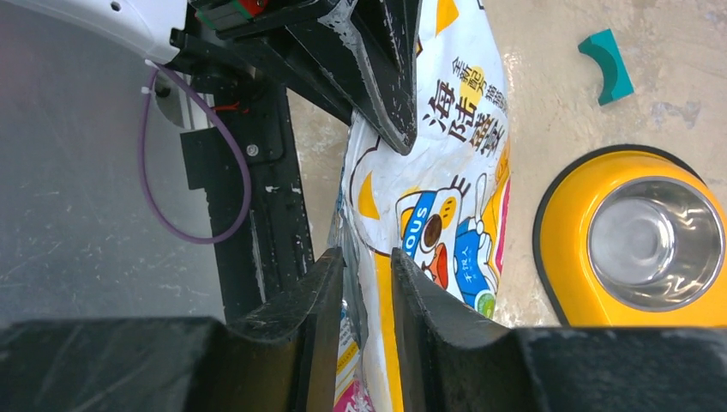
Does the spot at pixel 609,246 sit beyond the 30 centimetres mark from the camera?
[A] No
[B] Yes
B
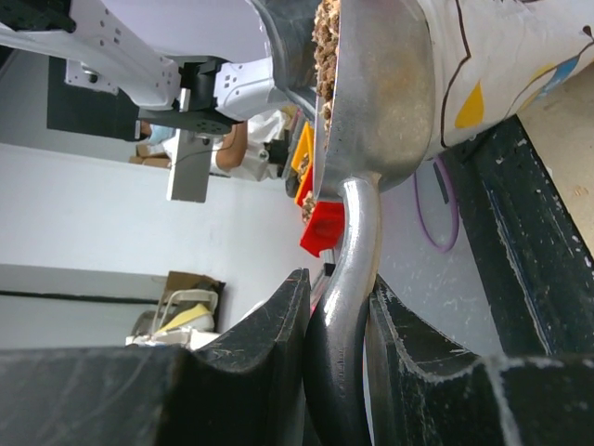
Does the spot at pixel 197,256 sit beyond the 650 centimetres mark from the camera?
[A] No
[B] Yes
A
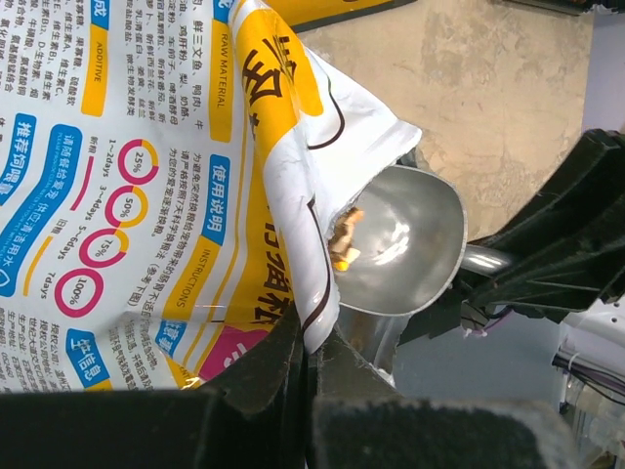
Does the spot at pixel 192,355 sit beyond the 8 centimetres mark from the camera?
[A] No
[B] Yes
B
